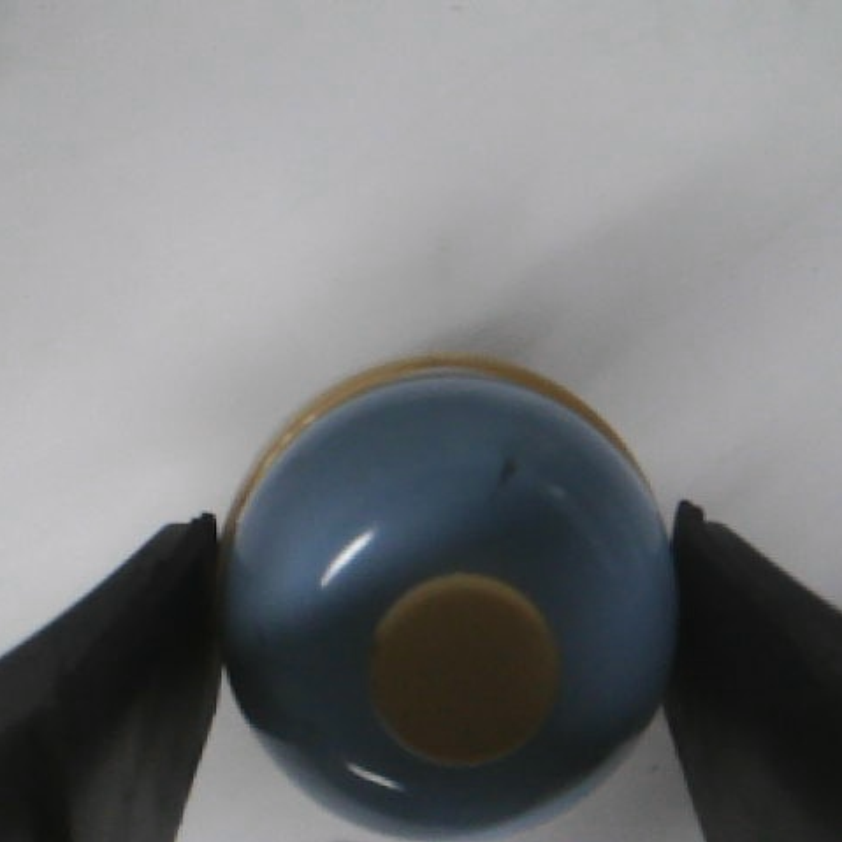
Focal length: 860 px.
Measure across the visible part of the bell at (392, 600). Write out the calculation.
Real span: about 5.1 cm
Edge pixels: (222, 616), (673, 575)
Apparent span = sqrt((673 - 222)^2 + (616 - 575)^2) = 453 px
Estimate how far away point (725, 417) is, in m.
0.178
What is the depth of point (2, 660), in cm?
7.9
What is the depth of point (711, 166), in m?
0.185
